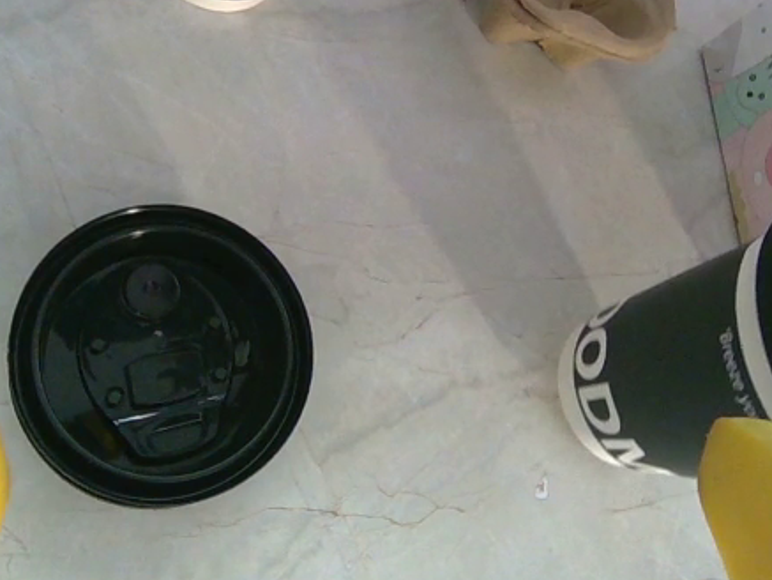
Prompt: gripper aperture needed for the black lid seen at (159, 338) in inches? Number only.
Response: 3.5

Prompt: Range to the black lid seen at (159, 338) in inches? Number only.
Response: 8.7

